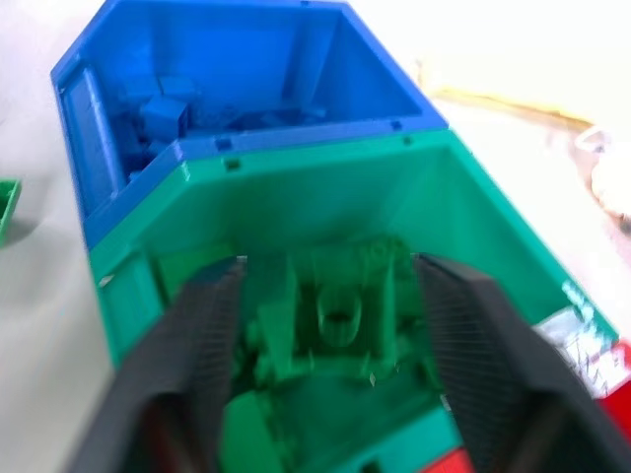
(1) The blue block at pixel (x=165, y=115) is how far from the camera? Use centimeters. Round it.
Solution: 21 centimeters
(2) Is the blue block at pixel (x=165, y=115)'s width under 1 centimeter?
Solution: no
